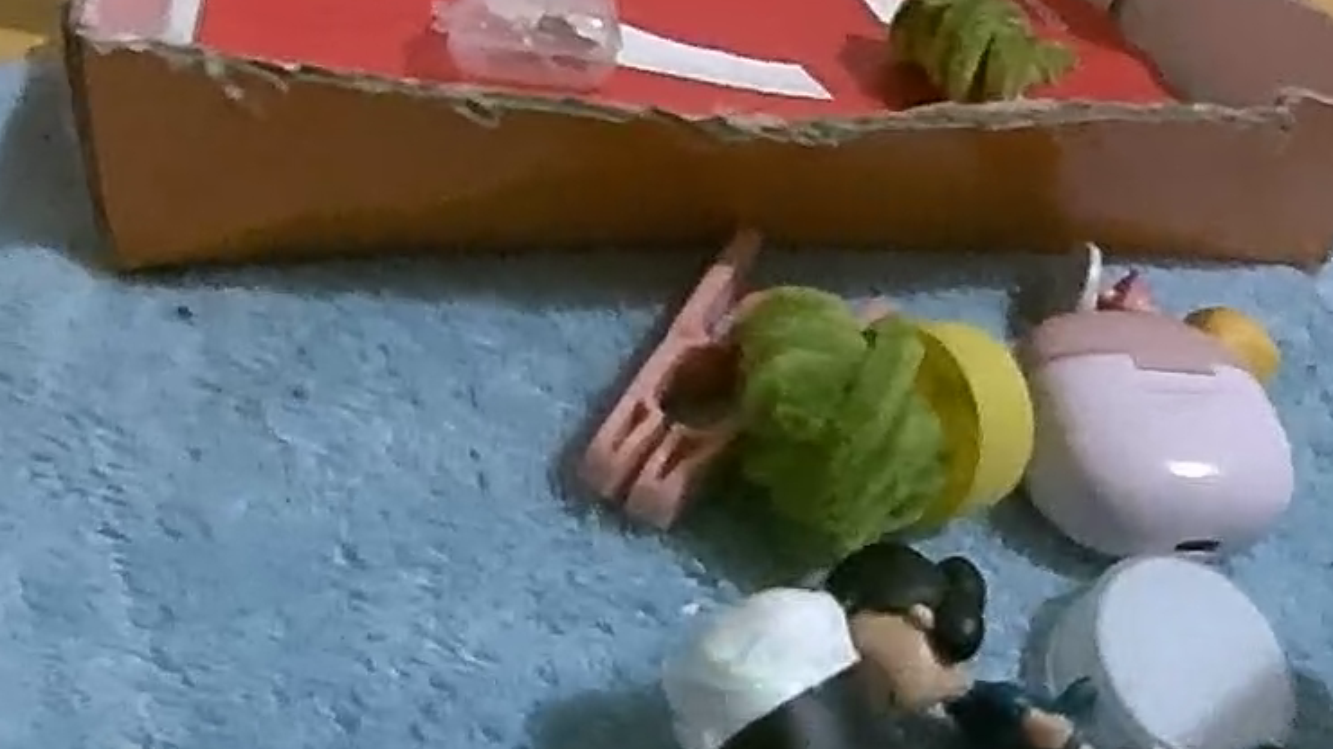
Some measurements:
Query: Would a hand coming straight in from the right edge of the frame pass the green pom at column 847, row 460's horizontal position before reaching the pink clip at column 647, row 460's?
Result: yes
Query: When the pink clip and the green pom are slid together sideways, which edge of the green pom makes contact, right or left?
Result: left
